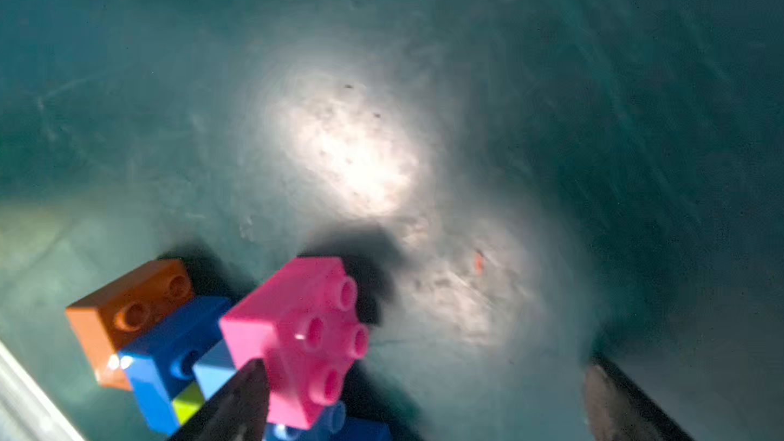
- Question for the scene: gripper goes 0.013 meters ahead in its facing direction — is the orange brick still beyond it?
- yes
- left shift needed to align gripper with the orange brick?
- yes
